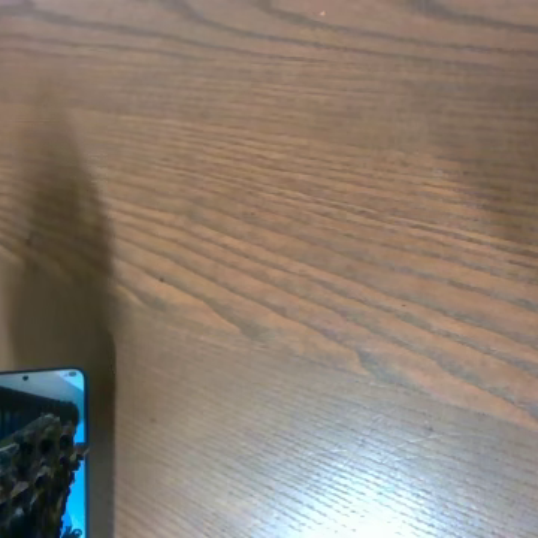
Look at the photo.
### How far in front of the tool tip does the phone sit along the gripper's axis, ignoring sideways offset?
188 mm from the fingertips.

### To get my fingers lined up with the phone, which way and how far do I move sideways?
162 mm to the left.

